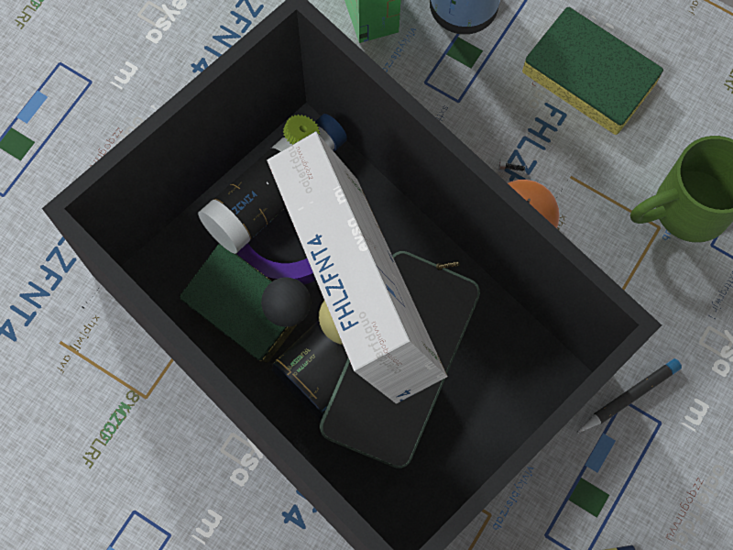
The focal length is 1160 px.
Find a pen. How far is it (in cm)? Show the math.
Position in the image: (632, 394)
Opposite edges: (576, 433), (679, 362)
Span in pixels = sqrt((679 - 576)^2 + (433 - 362)^2) = 125 px
Physical span ≈ 10.8 cm
Depth = focal length * physical span / span in pixels = 1160 * 10.8 / 125 = 100.2 cm
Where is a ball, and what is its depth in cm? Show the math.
Position in the image: (286, 302)
Opposite edges: (261, 302), (310, 302)
Span in pixels = 310 - 261 = 49 px
Physical span ≈ 3.8 cm
Depth = focal length * physical span / span in pixels = 1160 * 3.8 / 49 = 90.0 cm
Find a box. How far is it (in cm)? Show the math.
Position in the image: (355, 270)
Opposite edges: (295, 144), (410, 395)
Span in pixels = sqrt((410 - 295)^2 + (395 - 144)^2) = 276 px
Physical span ≈ 19.9 cm
Depth = focal length * physical span / span in pixels = 1160 * 19.9 / 276 = 83.6 cm
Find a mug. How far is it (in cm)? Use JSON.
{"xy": [703, 185], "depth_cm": 104.3}
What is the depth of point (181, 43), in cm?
108.7
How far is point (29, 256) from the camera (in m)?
1.02
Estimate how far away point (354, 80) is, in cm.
92.3
